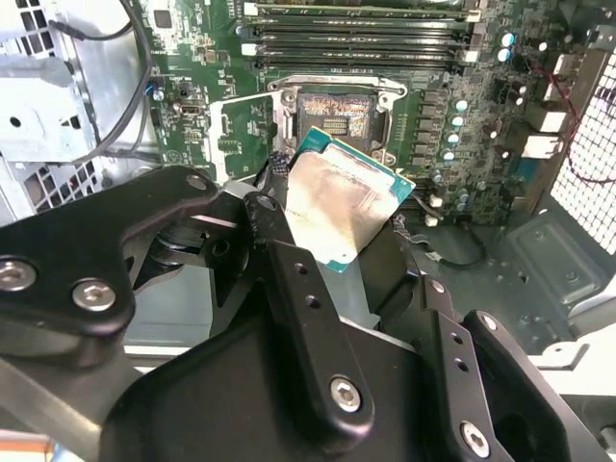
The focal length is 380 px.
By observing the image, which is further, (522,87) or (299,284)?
(522,87)

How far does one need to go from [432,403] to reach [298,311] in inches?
1.24

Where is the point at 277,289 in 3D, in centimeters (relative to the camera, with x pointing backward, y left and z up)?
(-8.0, 0.6, -1.2)

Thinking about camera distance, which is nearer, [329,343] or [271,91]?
[329,343]

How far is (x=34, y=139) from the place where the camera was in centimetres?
22.1

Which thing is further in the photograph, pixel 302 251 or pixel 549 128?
pixel 549 128

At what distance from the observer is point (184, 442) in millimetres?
52

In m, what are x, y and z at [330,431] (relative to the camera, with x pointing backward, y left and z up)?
(-0.056, -0.004, -0.030)

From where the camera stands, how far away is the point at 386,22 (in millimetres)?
254

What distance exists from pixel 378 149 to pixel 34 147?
9.21 inches

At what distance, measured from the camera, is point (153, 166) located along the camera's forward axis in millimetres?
341

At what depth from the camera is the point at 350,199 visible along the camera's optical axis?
14.1 centimetres

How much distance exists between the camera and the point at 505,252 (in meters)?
0.30

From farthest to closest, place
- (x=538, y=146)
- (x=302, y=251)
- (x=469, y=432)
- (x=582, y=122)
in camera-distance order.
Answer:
(x=538, y=146)
(x=582, y=122)
(x=302, y=251)
(x=469, y=432)

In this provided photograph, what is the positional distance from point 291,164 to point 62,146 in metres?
0.17

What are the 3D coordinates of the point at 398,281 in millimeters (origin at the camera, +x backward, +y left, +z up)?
(-126, -31, -17)

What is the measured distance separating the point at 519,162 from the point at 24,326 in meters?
0.34

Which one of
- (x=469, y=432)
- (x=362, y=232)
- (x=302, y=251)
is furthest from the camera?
(x=362, y=232)

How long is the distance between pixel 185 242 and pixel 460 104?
24.6 centimetres

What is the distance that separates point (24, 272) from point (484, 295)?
289 mm

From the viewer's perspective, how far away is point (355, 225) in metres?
0.15

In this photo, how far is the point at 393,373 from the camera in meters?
0.08

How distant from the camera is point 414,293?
0.12 meters
